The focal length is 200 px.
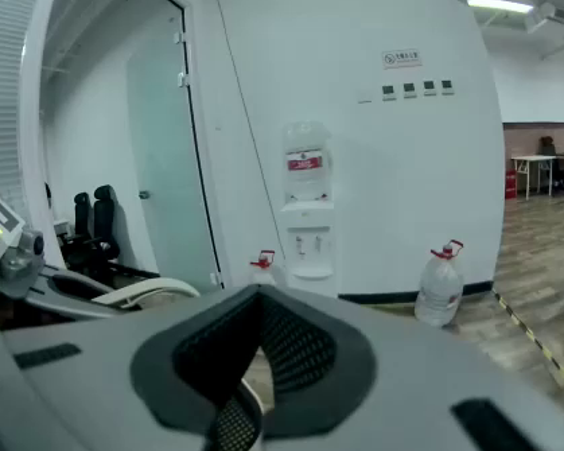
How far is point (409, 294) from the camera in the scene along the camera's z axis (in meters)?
1.293

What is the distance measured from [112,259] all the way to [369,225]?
102.05 inches

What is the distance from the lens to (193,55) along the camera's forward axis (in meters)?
0.913

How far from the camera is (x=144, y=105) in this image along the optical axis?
3.800ft

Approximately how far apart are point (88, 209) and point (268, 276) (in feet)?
8.136

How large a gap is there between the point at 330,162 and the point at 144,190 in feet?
4.746

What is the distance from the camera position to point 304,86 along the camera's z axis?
1.063 m

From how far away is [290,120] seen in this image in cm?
116.1

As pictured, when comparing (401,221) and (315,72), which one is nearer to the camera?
(315,72)

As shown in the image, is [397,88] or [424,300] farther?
[424,300]

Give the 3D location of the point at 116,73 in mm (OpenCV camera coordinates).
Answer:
(-1585, -1383, 1233)

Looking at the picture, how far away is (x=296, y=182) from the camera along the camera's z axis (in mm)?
1079

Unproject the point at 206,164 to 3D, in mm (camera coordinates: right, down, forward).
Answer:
(-456, -357, 1136)

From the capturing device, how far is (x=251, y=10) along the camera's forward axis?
0.929m

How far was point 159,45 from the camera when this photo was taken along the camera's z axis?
0.935 meters

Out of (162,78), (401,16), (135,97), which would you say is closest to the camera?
(401,16)

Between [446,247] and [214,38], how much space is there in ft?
6.673

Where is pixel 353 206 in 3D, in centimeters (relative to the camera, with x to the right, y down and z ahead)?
(44.6, -10.9, 124.0)

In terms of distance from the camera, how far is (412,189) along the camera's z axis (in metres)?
1.099

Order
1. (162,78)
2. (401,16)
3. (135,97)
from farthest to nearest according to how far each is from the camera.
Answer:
(135,97)
(162,78)
(401,16)

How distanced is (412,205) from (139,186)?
2028 millimetres

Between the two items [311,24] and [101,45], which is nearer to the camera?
[311,24]

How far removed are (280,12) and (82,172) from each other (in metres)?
2.845
